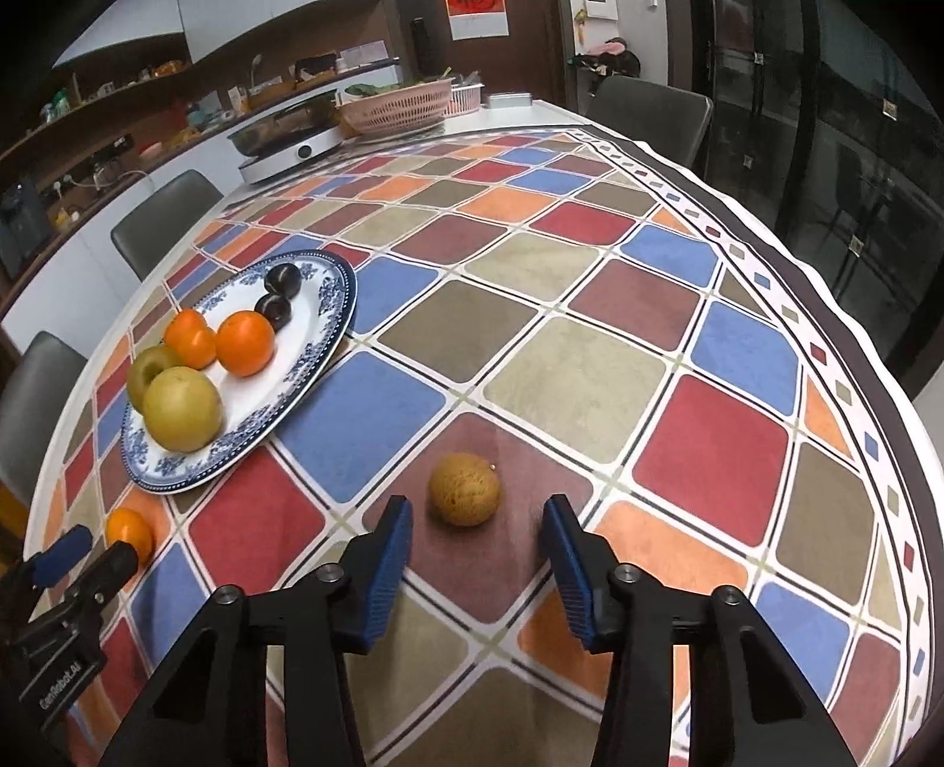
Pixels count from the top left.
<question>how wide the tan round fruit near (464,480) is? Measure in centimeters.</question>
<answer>The width of the tan round fruit near (464,480) is 2.5 cm.</answer>
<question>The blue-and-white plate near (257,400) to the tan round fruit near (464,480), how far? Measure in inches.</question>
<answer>The Euclidean distance from the blue-and-white plate near (257,400) to the tan round fruit near (464,480) measures 5.5 in.</answer>
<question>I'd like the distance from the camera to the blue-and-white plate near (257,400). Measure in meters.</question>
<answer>The estimated depth of the blue-and-white plate near (257,400) from the camera is 0.180 m.</answer>
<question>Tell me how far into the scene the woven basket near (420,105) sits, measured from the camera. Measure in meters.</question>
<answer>The woven basket near (420,105) has a depth from the camera of 0.491 m.</answer>
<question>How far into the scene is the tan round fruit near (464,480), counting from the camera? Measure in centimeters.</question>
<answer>In camera coordinates, the tan round fruit near (464,480) has a depth of 11.6 cm.</answer>
